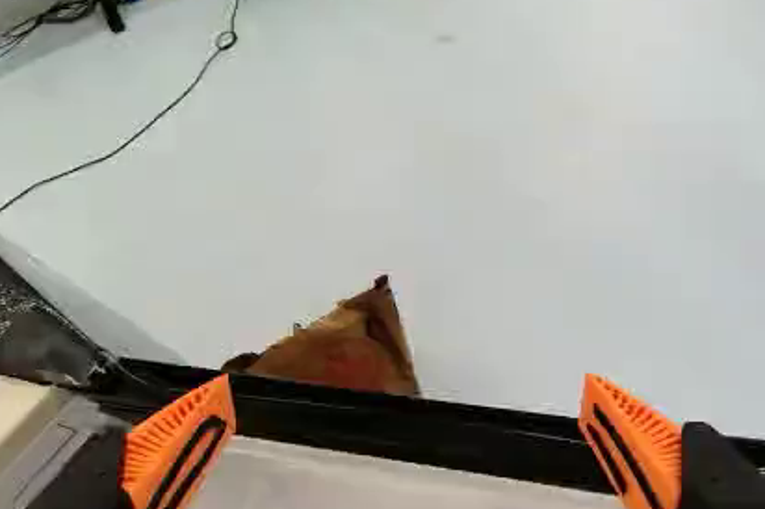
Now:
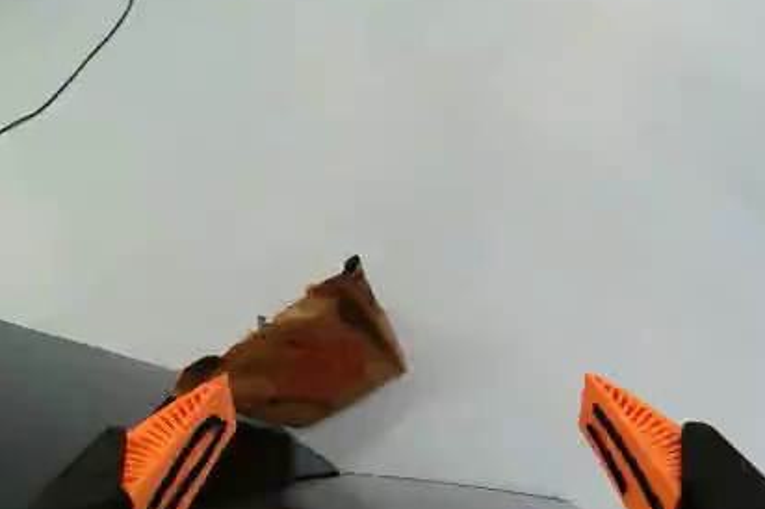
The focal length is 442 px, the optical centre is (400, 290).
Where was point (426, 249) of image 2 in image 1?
[443, 289]
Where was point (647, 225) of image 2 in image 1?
[645, 277]
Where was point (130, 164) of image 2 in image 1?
[183, 204]
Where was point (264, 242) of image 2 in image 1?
[296, 275]
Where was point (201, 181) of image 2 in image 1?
[244, 221]
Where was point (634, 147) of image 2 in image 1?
[632, 211]
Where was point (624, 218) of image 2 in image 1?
[625, 270]
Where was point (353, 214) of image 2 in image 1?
[379, 255]
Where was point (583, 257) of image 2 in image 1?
[588, 302]
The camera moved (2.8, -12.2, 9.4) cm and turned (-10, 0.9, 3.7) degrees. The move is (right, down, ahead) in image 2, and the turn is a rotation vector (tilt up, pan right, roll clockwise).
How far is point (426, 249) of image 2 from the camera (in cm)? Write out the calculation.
In image 1: (443, 289)
Lens distortion: small
With the camera's turn undone = (443, 289) rotated by (10, -0.9, -3.7) degrees = (434, 209)
Parallax in y = 209 - 249 = -40 px
Pixels from centre = 209 - 290 = -81 px
Depth = (focal length * move down - pixels from centre * move ahead) / parallax = (442 * (-12.2) - (-81) * 9.4) / (-40) = (-5392.4 - (-761.4)) / (-40) = -4631 / (-40) = 115.8 cm
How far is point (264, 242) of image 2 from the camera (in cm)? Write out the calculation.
In image 1: (296, 275)
Lens distortion: small
With the camera's turn undone = (296, 275) rotated by (10, -0.9, -3.7) degrees = (283, 204)
Parallax in y = 204 - 242 = -38 px
Pixels from centre = 204 - 290 = -86 px
Depth = (focal length * move down - pixels from centre * move ahead) / parallax = (442 * (-12.2) - (-86) * 9.4) / (-38) = (-5392.4 - (-808.4)) / (-38) = -4584 / (-38) = 120.6 cm
